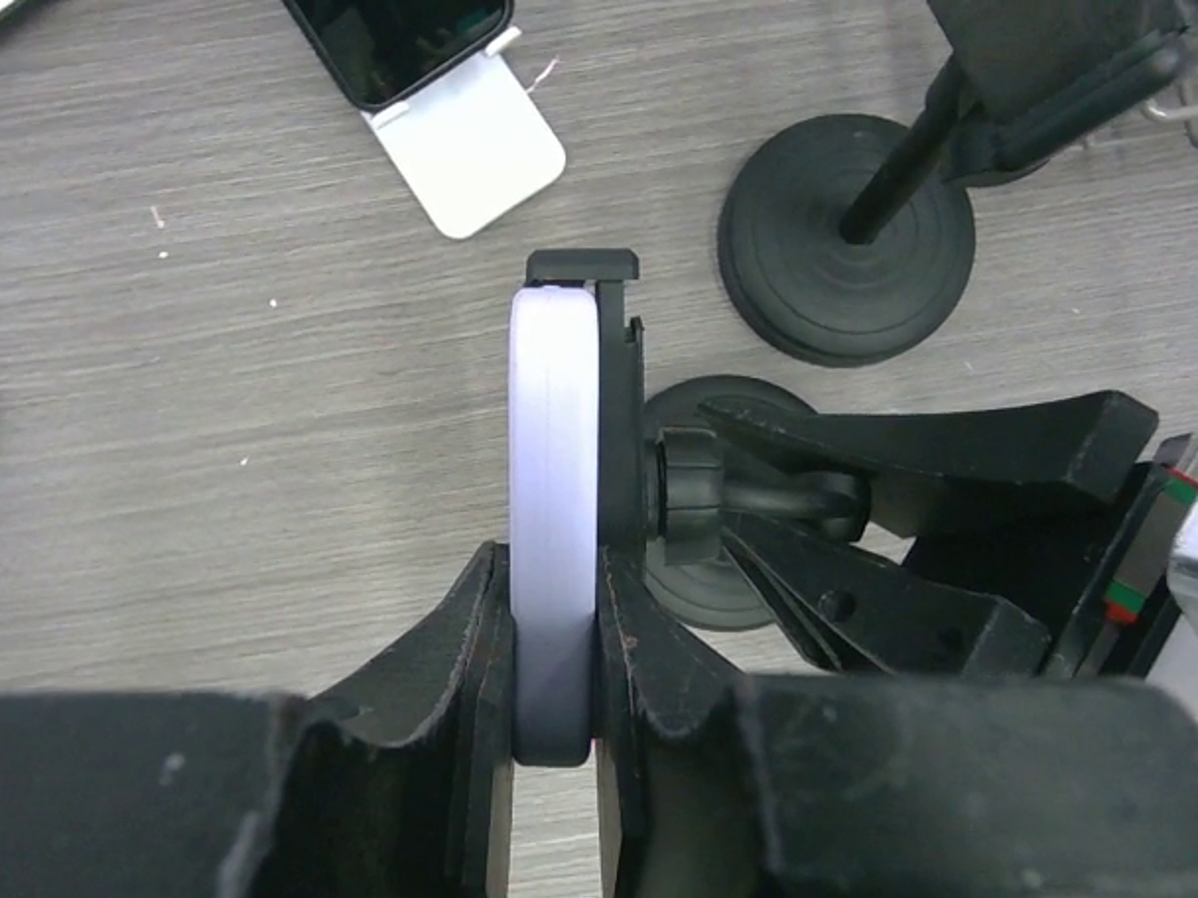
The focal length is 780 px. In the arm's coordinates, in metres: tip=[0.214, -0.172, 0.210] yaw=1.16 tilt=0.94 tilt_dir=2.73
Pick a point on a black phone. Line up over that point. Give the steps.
Black phone: pixel (381, 48)
Where the gripper would land: (551, 571)
Gap right in the picture ≈ -0.064 m
Gap up in the picture ≈ 0.182 m
Picture right, in the arm's axes = (cos(yaw), sin(yaw)) = (cos(1.16), sin(1.16)) = (0.399, 0.917)
Picture up, in the arm's axes = (-sin(yaw), cos(yaw)) = (-0.917, 0.399)
Move = gap right · picture right + gap up · picture up = -0.064 · (0.399, 0.917) + 0.182 · (-0.917, 0.399) = (-0.192, 0.014) m
New position = tip + move = (0.214, -0.172) + (-0.192, 0.014) = (0.022, -0.158) m
Distance to move = √((-0.192)² + 0.014²) = 0.193 m
Lined up already (within 0.02 m)? 0.193 ≥ 0.02, so no
